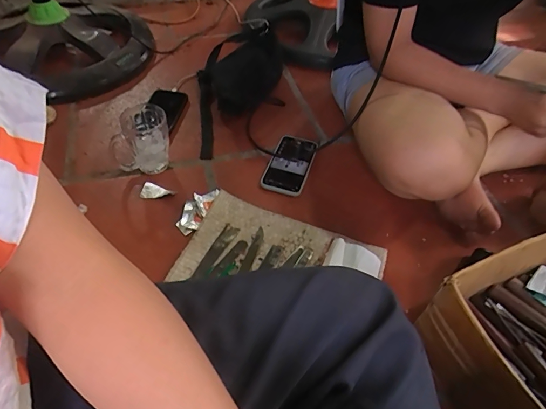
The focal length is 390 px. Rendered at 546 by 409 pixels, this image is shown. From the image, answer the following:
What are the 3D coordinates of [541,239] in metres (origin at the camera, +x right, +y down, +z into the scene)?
(0.330, 0.043, 0.486)

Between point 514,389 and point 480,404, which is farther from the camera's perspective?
point 480,404

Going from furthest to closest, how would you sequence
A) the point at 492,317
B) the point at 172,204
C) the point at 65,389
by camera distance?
the point at 172,204 > the point at 492,317 > the point at 65,389

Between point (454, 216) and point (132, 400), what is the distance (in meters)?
0.617

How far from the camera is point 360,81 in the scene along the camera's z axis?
75.2cm

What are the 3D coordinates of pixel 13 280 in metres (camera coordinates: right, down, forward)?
(-0.150, 0.044, 0.221)

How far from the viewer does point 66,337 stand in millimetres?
230

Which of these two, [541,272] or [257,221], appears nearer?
[541,272]

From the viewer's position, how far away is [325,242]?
64.2 centimetres

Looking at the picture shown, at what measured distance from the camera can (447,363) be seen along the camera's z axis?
478mm

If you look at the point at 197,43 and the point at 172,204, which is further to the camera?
the point at 197,43

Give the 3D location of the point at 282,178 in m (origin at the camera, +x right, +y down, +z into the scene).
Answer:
(0.017, -0.049, 0.734)

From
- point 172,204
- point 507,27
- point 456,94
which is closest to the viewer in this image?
point 456,94

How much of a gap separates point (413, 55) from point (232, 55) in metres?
0.435

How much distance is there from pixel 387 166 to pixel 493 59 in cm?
42.9

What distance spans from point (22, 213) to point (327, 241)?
492 millimetres

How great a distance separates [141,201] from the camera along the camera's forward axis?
2.298 feet

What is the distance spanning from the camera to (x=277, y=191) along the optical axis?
0.715 m

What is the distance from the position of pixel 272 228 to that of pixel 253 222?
1.34 inches

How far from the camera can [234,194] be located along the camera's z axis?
70.6 cm

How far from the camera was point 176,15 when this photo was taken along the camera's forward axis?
3.738 feet

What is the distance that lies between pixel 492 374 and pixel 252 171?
0.501 metres

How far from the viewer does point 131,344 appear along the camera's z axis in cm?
22.8
